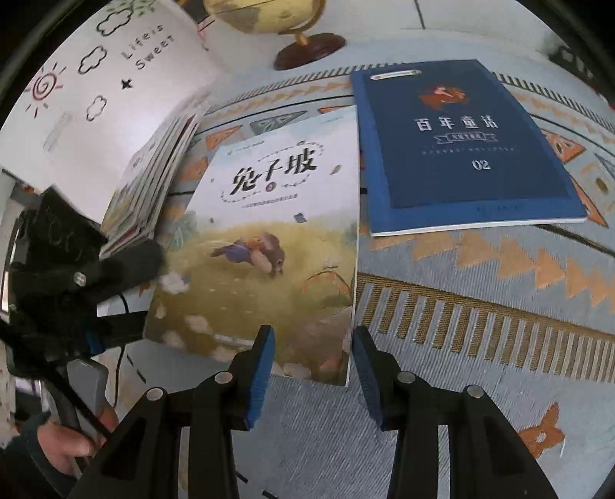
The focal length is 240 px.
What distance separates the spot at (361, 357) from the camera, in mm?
99 millimetres
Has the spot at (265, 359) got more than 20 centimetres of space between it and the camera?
no
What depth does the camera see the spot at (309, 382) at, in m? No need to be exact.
0.13 metres
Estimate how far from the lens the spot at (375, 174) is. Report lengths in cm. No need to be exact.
15 centimetres
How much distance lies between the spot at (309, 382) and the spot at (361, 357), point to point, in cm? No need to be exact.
5 centimetres
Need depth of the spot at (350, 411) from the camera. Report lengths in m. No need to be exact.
0.11 metres
